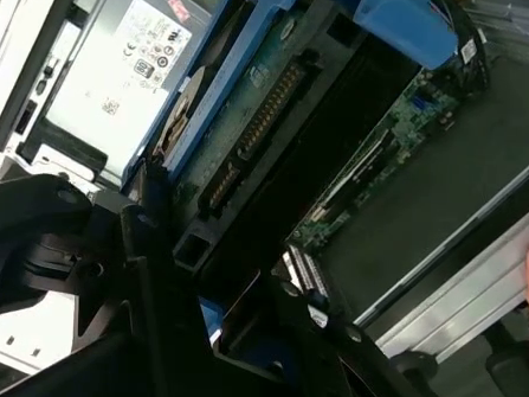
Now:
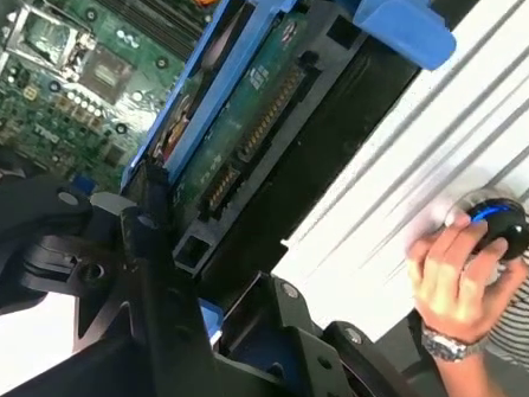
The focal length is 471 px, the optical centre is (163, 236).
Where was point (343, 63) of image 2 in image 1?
moved
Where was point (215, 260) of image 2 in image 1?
moved
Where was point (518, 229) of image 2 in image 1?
out of view
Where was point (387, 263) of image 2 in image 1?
[507, 259]
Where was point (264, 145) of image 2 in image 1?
moved
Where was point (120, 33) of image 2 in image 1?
hidden
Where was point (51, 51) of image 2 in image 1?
hidden
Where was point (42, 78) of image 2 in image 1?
hidden
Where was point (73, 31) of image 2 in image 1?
hidden
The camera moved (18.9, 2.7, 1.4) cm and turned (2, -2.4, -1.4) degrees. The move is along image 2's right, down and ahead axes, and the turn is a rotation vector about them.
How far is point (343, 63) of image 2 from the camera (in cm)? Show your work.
Same point in image 1: it moved, so can't triangulate
Depth by eye ≈ 10.6 cm
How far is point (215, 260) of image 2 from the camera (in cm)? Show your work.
Same point in image 1: it moved, so can't triangulate
Depth by eye ≈ 13.3 cm
